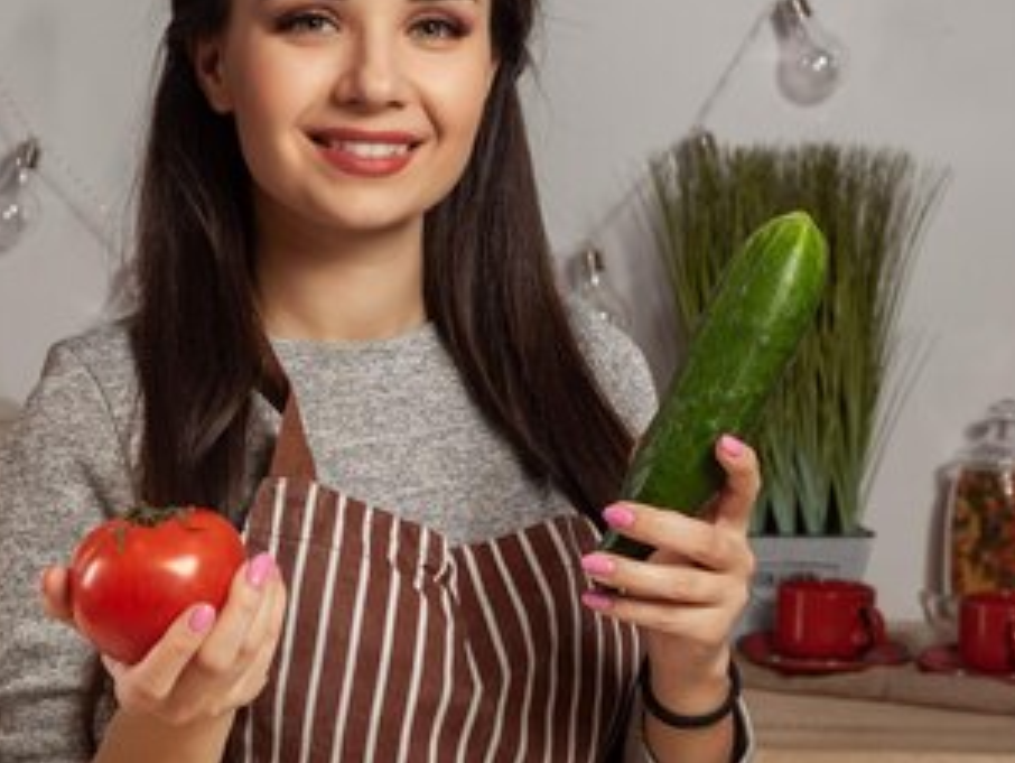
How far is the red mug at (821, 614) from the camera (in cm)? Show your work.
Edge pixels: (769, 627), (885, 627)
Real size: about 11.3 cm
Size in the image = 885 - 769 = 116 px
Focal length: about 2770 px
Depth = focal length * real size / size in the image = 2770 * 11.3 / 116 = 269.8 cm
